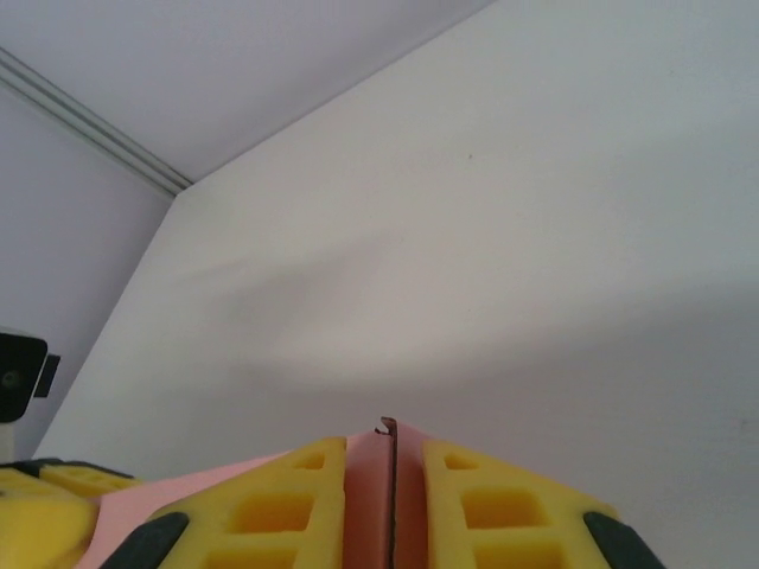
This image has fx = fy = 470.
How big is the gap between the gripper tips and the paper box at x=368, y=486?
2.1 cm
